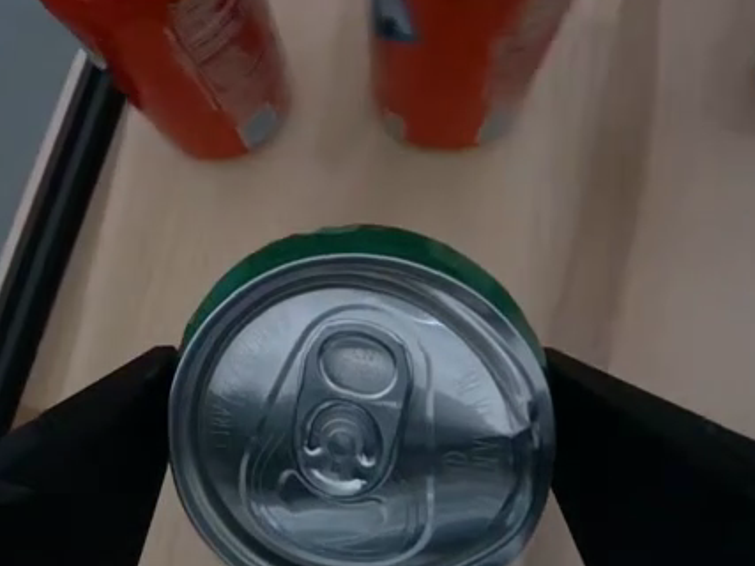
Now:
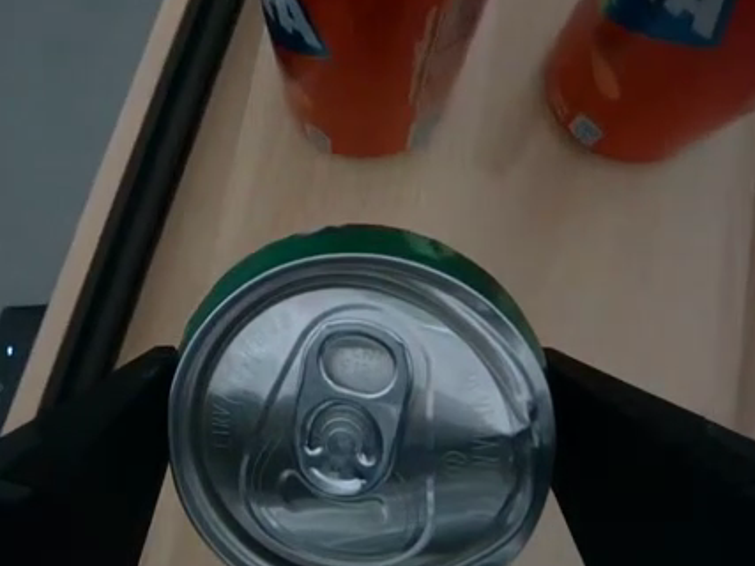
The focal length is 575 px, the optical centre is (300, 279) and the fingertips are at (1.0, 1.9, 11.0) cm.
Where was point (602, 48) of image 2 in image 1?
[385, 56]
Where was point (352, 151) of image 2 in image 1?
[206, 154]
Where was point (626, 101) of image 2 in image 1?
[410, 94]
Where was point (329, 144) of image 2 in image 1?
[186, 149]
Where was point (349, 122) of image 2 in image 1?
[193, 131]
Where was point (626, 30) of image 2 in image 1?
[391, 39]
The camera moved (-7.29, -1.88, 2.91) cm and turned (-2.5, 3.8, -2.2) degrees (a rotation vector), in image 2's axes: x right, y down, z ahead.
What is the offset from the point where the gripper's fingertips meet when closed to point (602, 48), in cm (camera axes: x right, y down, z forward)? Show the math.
In image 1: (385, 56)
Lens distortion: small
Without the rotation = (385, 56) rotated by (2.5, -3.8, 2.2) degrees = (357, 31)
Disparity in x = 357 - 602 = -245 px
Pixels from centre = 357 - 300 = 57 px
Depth = (focal length * move right - pixels from centre * move ahead) / disparity = (575 * (-7.29) - 57 * 2.91) / (-245) = (-4191.75 - 165.87) / (-245) = -4357.62 / (-245) = 17.8 cm
Right of the camera = (x - centre x) * depth / focal length = (602 - 300) * 17.8 / 575 = 9.3 cm
Down from the camera = (y - centre y) * depth / focal length = (48 - 279) * 17.8 / 575 = -7.2 cm
From the fingertips = (right, down, depth) - fingertips = (9.3, -7.2, 17.8) - (1.0, 1.9, 11.0) = (8.3, -9.1, 6.8) cm
Between the fingers? no
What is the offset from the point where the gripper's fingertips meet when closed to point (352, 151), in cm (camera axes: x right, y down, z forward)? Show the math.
In image 1: (206, 154)
Lens distortion: small
Without the rotation = (206, 154) rotated by (2.5, -3.8, 2.2) degrees = (171, 121)
Disparity in x = 171 - 352 = -181 px
Pixels from centre = 171 - 300 = -129 px
Depth = (focal length * move right - pixels from centre * move ahead) / disparity = (575 * (-7.29) - (-129) * 2.91) / (-181) = (-4191.75 - (-375.39)) / (-181) = -3816.36 / (-181) = 21.1 cm
Right of the camera = (x - centre x) * depth / focal length = (352 - 300) * 21.1 / 575 = 1.9 cm
Down from the camera = (y - centre y) * depth / focal length = (151 - 279) * 21.1 / 575 = -4.7 cm
From the fingertips = (right, down, depth) - fingertips = (1.9, -4.7, 21.1) - (1.0, 1.9, 11.0) = (0.9, -6.6, 10.1) cm
Between the fingers? no
